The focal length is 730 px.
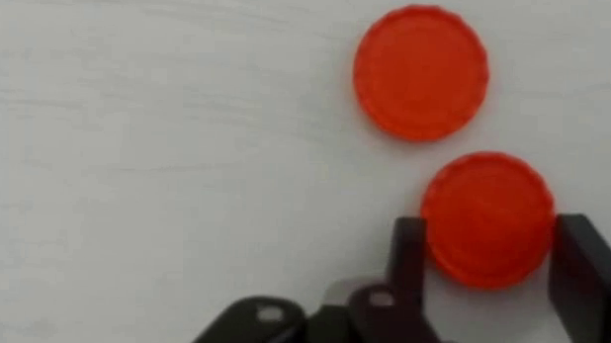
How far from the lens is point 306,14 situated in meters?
0.17

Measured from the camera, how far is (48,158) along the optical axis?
173mm

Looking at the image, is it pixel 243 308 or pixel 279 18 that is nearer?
pixel 243 308

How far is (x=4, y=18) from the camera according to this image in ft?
0.57

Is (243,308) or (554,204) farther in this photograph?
(554,204)

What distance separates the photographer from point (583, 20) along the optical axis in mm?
169

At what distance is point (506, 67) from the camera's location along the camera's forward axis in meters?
0.17

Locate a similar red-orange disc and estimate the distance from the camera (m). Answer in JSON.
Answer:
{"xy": [421, 73], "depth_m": 0.166}

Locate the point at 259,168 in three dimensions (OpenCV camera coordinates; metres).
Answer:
(-0.011, -0.001, 0.171)

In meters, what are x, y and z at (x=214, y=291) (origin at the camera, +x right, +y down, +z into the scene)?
(-0.021, 0.028, 0.171)

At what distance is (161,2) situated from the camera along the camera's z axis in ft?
0.57

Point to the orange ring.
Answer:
[488, 215]

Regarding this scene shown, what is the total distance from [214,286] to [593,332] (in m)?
0.08

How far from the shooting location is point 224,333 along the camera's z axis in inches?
4.59

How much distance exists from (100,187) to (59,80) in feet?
0.09

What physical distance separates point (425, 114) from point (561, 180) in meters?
0.04

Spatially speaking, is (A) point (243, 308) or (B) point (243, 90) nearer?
(A) point (243, 308)

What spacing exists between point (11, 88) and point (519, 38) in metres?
0.12

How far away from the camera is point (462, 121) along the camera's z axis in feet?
0.54
